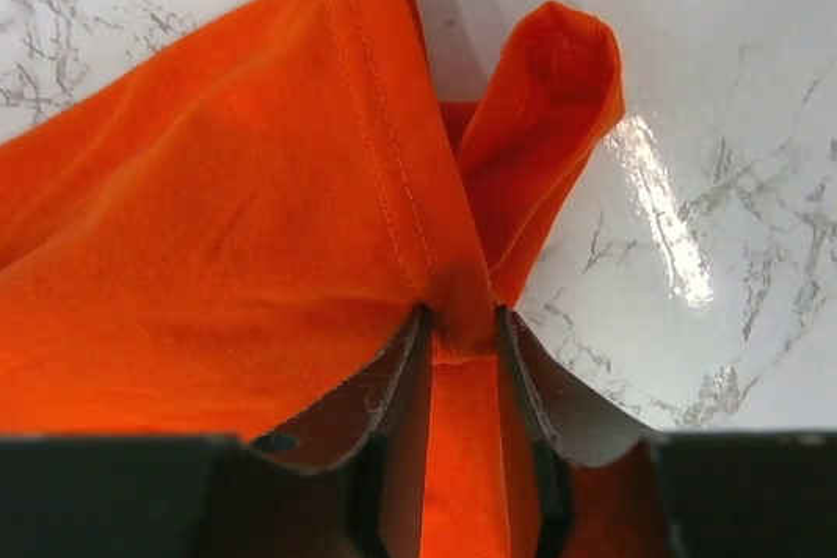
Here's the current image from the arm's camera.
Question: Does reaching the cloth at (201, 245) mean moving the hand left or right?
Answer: Left.

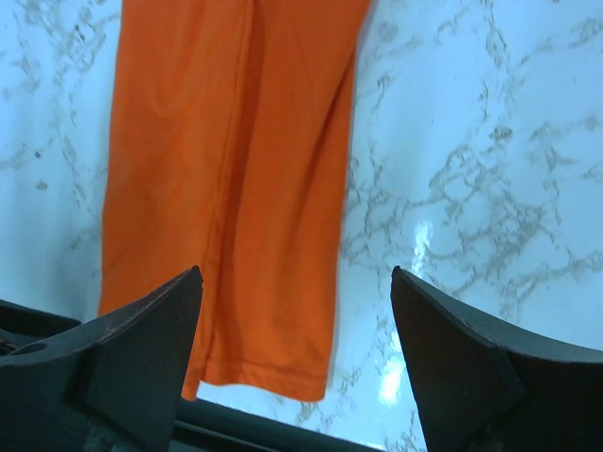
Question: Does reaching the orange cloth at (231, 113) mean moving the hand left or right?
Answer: Left.

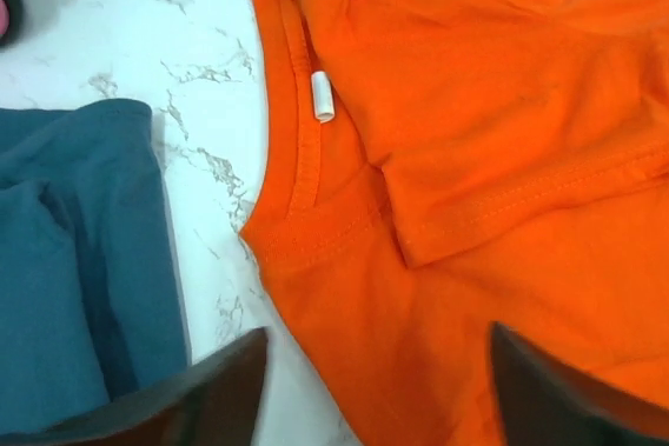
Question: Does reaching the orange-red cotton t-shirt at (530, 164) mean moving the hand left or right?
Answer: Right.

